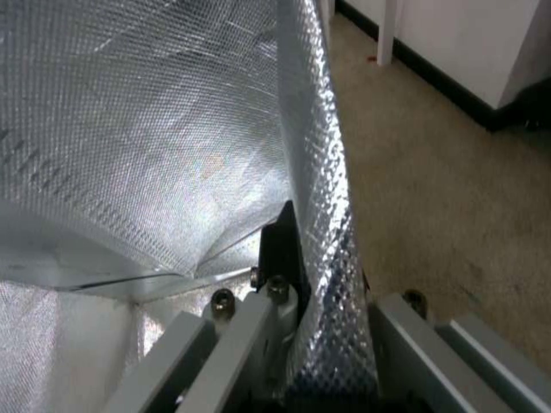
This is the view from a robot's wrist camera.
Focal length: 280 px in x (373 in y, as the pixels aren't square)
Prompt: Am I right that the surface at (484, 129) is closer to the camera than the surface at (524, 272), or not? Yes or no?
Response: No

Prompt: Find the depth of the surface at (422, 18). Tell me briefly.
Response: 96.0 cm, roughly.

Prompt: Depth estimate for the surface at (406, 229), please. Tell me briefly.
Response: Roughly 68.4 cm from the viewpoint.

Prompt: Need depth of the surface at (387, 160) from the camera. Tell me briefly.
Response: Close to 82.6 cm.

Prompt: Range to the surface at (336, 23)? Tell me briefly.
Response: Maybe 134.6 cm.

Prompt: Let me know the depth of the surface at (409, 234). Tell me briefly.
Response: I'd estimate 67.5 cm.

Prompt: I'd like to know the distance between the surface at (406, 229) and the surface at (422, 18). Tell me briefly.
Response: The distance is about 62.8 cm.

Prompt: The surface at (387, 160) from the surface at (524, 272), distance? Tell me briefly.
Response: 37.2 cm

